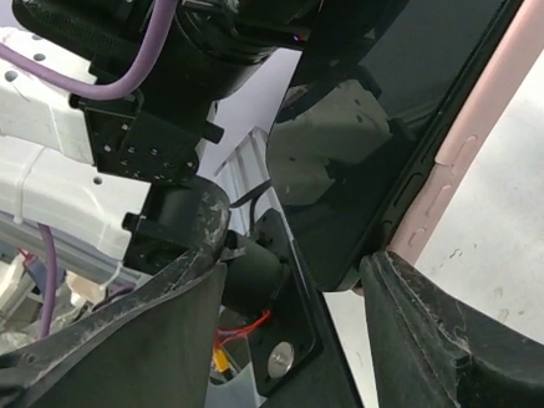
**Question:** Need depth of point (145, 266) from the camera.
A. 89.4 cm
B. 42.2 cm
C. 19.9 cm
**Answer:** B

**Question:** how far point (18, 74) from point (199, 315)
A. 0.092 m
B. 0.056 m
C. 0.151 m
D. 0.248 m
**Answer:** D

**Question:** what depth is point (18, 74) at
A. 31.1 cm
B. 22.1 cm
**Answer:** A

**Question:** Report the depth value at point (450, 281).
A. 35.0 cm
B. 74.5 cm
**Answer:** A

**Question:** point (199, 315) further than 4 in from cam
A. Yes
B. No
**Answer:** A

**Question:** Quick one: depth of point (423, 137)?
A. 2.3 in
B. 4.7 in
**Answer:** B

